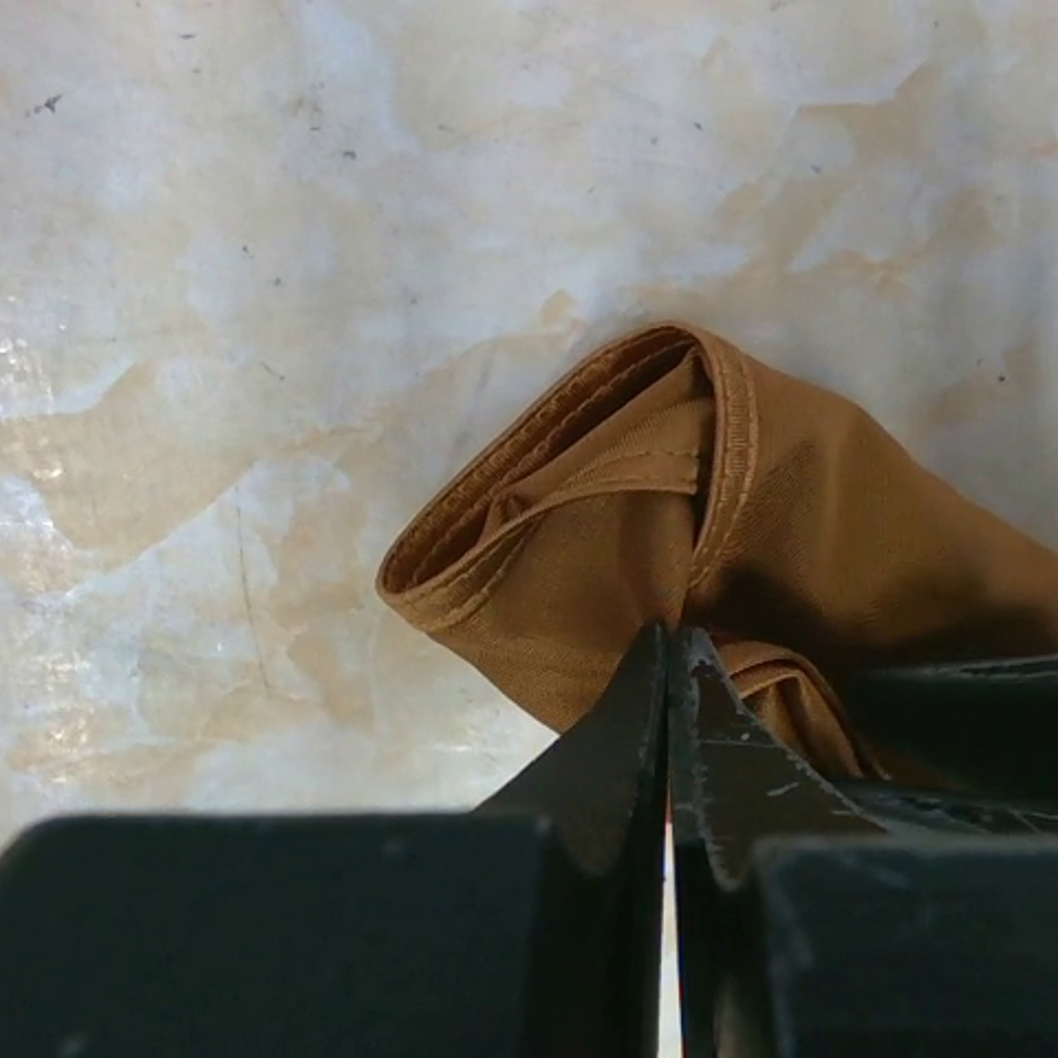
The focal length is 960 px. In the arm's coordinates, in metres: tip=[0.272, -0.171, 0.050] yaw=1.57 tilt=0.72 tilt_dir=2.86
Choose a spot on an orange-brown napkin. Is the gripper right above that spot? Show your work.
Orange-brown napkin: at (693, 494)
Going straight down, the gripper lands at: (628, 594)
Offset right in the picture ≈ 0.006 m
Offset up in the picture ≈ 0.024 m
Picture right, in the arm's axes = (cos(yaw), sin(yaw)) = (cos(1.57), sin(1.57)) = (0.001, 1.000)
Picture up, in the arm's axes = (-sin(yaw), cos(yaw)) = (-1.000, 0.001)
Move = offset right × picture right + offset up × picture up = 0.006 × (0.001, 1.000) + 0.024 × (-1.000, 0.001) = (-0.024, 0.006) m
Target = tip + move = (0.272, -0.171) + (-0.024, 0.006) = (0.248, -0.165) m
Length of the move = √((-0.024)² + 0.006²) = 0.025 m
Lined up (within 0.02 m)? 0.025 ≥ 0.02, so no
